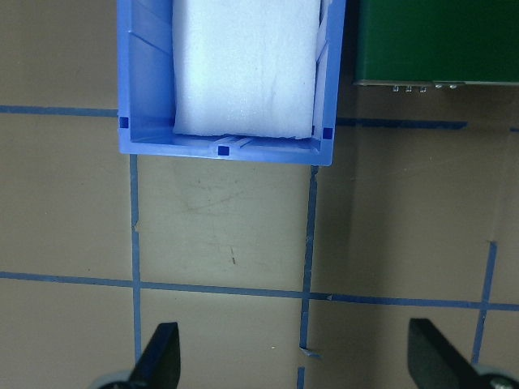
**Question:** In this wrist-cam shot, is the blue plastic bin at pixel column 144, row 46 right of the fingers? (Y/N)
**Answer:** N

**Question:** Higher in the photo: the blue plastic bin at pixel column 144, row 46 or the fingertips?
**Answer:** the blue plastic bin at pixel column 144, row 46

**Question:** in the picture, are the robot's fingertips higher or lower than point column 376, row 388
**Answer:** higher

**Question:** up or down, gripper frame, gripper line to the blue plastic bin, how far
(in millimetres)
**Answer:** up: 179 millimeters

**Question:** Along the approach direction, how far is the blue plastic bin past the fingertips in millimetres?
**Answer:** 229 millimeters

